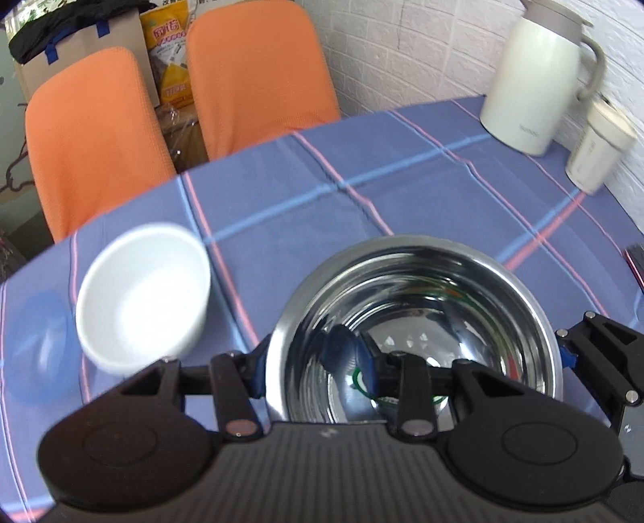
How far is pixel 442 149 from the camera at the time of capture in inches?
13.74

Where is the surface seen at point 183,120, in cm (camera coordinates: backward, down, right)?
(-77.5, -46.0, -46.7)

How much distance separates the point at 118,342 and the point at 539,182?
50.3 cm

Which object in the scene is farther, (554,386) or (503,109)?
(503,109)

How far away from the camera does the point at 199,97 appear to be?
22.47 inches

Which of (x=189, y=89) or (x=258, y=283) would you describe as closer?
(x=258, y=283)

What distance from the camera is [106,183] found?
0.545 metres

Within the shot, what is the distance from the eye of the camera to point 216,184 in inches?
11.61

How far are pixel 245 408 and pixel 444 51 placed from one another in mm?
720

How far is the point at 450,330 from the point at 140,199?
330 millimetres

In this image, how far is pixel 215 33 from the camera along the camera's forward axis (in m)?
0.500

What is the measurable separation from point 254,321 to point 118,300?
0.383ft

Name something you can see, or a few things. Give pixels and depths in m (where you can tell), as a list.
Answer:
- white ceramic bowl (144, 298): 0.210 m
- white thermos jug (539, 77): 0.272 m
- shiny steel bowl (419, 322): 0.160 m
- white lidded cup (599, 149)

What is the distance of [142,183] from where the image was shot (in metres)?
0.581

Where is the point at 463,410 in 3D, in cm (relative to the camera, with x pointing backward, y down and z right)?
(-7.3, 4.1, 3.8)

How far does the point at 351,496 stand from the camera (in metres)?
0.042

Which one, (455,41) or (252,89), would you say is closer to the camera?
(455,41)

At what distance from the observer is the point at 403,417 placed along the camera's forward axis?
6.4 centimetres
